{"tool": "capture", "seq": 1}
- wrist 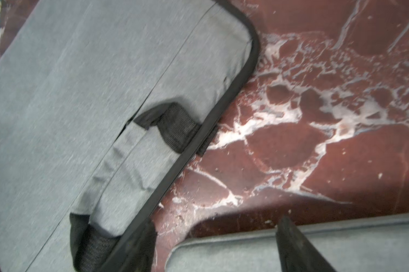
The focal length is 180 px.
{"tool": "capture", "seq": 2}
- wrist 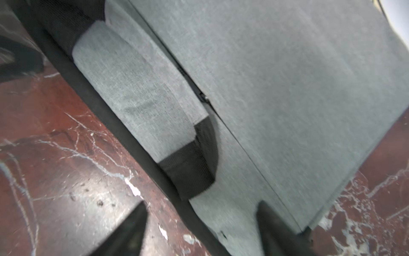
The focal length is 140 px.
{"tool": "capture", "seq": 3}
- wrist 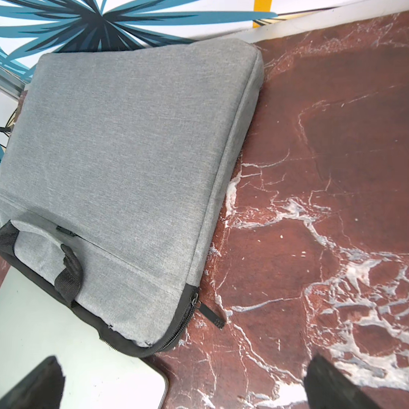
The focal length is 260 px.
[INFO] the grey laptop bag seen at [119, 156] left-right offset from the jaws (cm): 7.6 left
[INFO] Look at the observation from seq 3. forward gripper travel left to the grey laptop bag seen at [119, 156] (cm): 23.7
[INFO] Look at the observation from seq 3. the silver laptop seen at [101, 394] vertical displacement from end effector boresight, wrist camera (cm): 18.4 down
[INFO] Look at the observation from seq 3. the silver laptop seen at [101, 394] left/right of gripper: left
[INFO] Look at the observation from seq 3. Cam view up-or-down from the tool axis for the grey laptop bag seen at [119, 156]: up
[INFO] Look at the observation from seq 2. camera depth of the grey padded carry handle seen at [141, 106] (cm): 12.2
